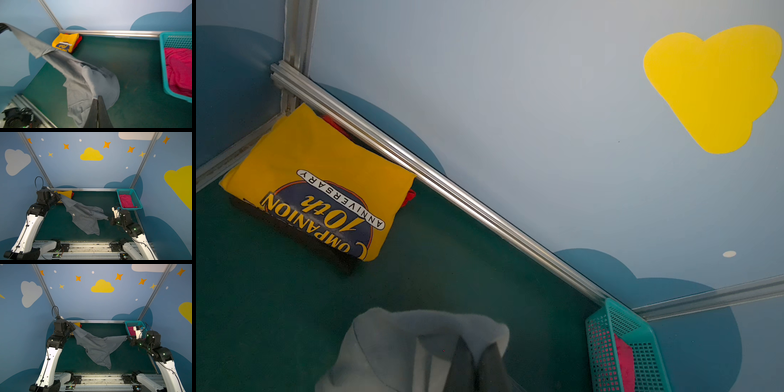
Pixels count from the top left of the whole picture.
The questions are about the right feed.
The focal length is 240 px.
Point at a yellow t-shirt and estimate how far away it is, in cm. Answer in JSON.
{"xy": [315, 171], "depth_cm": 40.1}
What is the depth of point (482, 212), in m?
0.61
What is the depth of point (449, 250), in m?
0.59
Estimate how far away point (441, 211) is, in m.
0.63
